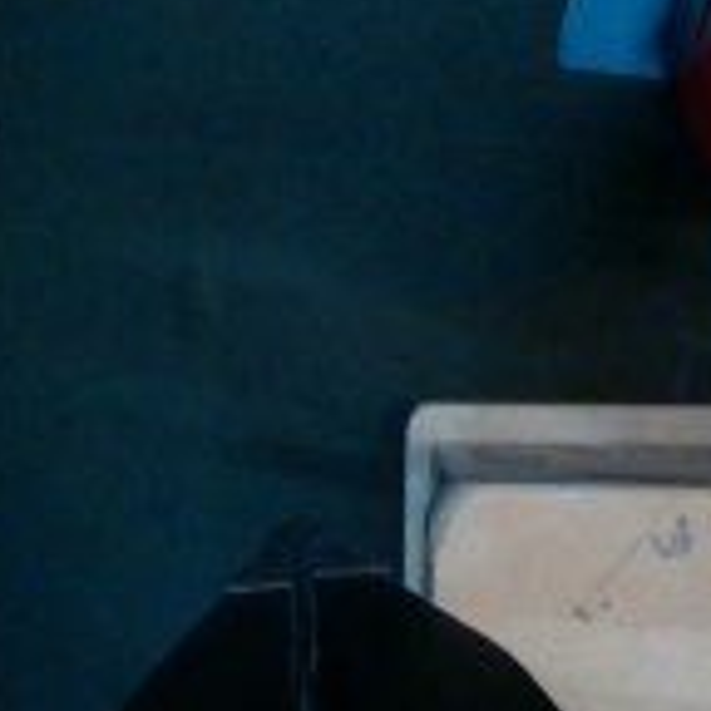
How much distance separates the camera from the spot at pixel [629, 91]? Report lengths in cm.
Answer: 25.9 centimeters
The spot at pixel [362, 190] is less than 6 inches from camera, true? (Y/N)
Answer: N
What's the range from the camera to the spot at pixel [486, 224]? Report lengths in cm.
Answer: 26.1 centimeters
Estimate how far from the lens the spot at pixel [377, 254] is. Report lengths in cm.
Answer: 26.2 centimeters
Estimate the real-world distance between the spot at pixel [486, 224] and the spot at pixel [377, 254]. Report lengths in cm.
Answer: 3.6 centimeters
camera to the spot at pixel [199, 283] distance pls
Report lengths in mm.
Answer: 262 millimeters
